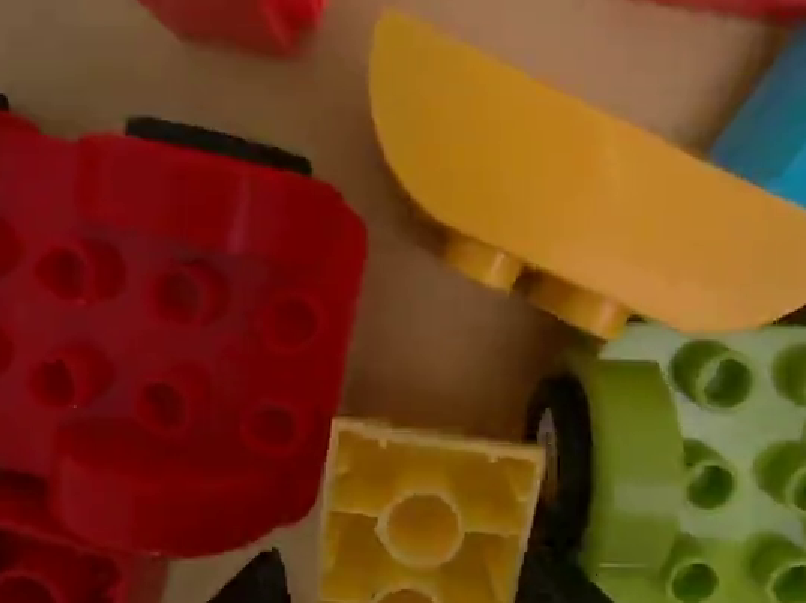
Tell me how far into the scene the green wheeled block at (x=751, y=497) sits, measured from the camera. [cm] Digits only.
9.0
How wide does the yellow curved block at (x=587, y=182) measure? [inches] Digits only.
1.0
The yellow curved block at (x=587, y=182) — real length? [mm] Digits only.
59
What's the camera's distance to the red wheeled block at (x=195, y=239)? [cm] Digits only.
7.7
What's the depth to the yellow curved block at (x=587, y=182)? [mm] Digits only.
72
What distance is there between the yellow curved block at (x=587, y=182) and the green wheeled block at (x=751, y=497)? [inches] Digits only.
2.2
